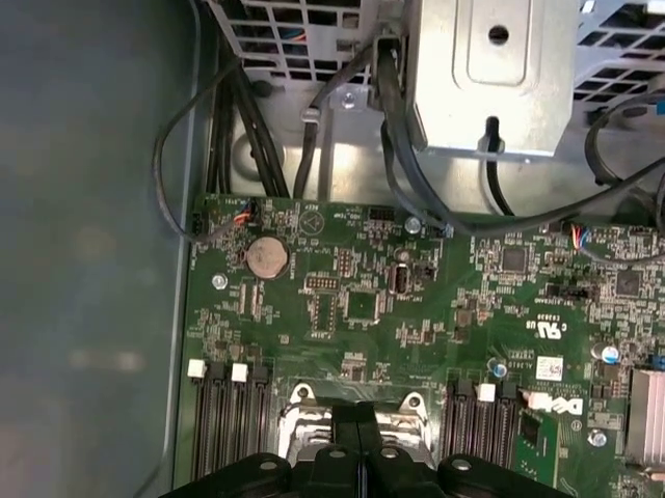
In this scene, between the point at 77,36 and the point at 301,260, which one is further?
the point at 301,260

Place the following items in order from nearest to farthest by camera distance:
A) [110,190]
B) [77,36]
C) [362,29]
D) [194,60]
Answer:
1. [77,36]
2. [110,190]
3. [362,29]
4. [194,60]

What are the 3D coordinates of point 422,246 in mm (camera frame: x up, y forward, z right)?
(3, 206, 46)

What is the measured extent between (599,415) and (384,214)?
0.148 metres

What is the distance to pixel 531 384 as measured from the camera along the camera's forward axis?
0.205m

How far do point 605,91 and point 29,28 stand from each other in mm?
228

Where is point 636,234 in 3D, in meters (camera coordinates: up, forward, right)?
(0.009, 0.204, 0.153)

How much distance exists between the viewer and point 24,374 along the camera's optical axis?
4.02 inches

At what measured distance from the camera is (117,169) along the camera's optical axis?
14.0 cm

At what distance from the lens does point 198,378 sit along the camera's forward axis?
7.60 inches

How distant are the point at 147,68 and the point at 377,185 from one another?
120 millimetres

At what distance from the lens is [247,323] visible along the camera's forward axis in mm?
208

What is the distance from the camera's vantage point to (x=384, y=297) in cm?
20.7

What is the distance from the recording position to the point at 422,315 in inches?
8.12

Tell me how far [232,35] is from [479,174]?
139 mm

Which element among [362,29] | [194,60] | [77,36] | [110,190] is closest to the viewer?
[77,36]

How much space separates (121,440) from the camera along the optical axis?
158mm

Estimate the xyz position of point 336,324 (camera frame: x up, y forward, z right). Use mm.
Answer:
(-36, 207, 3)

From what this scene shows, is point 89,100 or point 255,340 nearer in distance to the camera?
point 89,100

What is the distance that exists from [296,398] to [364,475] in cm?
10.2

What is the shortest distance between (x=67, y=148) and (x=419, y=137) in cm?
10.1

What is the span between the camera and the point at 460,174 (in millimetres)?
220

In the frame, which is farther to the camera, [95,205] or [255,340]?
[255,340]
